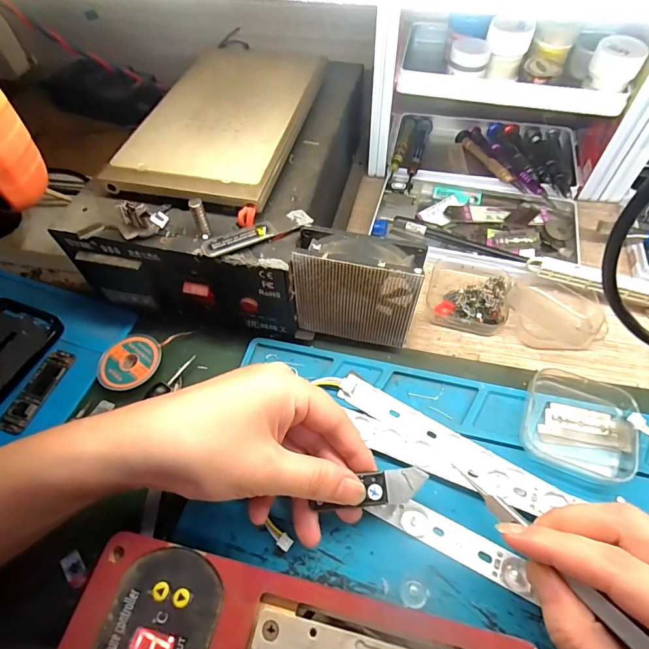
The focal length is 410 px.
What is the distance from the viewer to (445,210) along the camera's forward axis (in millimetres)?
377

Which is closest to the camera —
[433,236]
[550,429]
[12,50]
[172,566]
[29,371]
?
[172,566]

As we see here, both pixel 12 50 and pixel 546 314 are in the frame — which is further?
pixel 12 50

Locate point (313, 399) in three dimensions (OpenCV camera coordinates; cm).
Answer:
(-0.6, 4.1, 22.1)

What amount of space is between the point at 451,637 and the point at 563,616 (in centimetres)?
5.2

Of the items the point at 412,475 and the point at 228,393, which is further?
the point at 412,475

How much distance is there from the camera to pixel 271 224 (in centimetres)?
25.8

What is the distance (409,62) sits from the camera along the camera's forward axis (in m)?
0.402

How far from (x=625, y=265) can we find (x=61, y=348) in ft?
1.535

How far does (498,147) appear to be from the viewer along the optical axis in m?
0.422

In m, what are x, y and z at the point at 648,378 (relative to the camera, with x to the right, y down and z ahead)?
(0.230, 0.038, 0.289)

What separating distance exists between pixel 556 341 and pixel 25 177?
0.328 m

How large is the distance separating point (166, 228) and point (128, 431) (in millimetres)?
136

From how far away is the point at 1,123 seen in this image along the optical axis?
17.8cm

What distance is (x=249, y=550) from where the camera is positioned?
236 mm

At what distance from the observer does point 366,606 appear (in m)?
0.176

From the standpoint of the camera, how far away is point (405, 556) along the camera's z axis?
230 mm

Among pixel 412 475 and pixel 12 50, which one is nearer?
pixel 412 475

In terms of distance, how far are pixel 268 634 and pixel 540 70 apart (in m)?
0.413

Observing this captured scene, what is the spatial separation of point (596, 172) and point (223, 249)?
0.336 m

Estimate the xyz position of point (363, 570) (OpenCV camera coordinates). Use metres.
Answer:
(0.022, 0.138, 0.228)

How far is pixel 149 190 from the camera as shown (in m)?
0.262

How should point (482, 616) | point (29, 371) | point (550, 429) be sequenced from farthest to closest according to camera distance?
point (29, 371) → point (550, 429) → point (482, 616)
